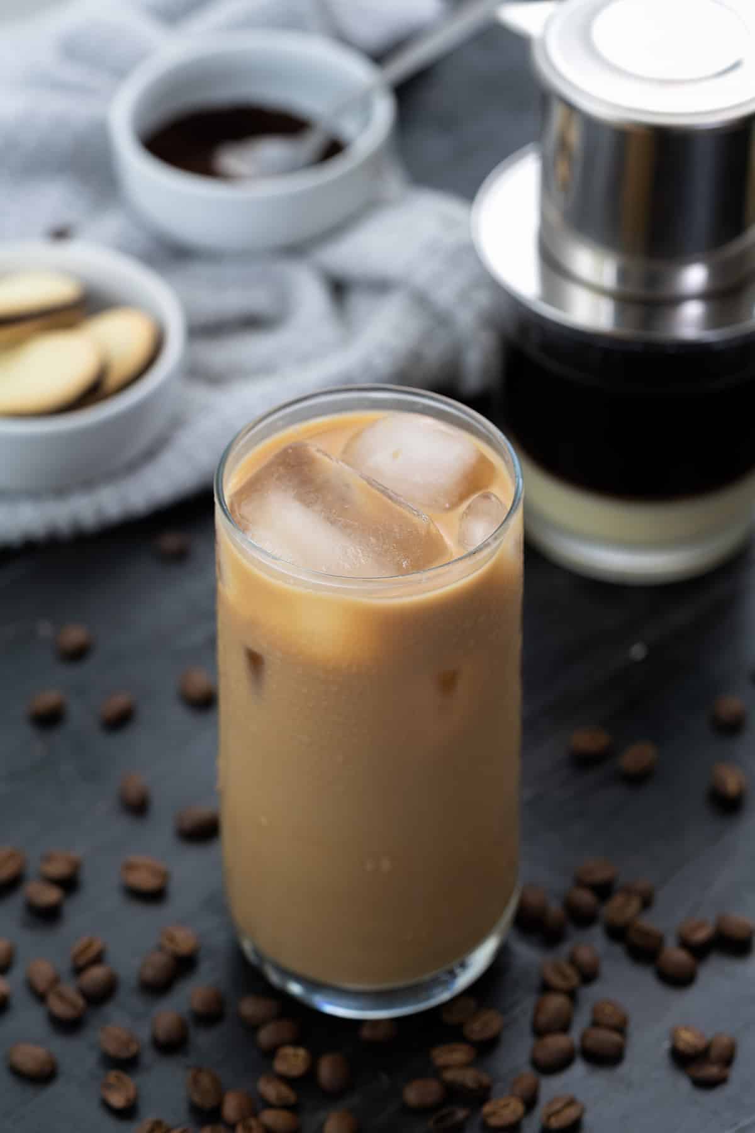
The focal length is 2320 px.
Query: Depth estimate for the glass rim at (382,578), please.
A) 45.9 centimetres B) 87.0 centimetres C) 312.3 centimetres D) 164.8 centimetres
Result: A) 45.9 centimetres
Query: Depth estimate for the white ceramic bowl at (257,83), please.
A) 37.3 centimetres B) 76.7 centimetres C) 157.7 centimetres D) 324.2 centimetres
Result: B) 76.7 centimetres
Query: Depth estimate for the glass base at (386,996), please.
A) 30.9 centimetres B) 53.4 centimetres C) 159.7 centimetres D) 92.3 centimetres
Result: B) 53.4 centimetres
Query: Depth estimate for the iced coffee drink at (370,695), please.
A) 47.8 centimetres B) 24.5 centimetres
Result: A) 47.8 centimetres
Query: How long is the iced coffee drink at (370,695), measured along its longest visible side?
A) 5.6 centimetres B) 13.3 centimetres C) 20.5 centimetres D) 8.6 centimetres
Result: B) 13.3 centimetres
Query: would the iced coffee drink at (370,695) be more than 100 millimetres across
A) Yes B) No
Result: B) No
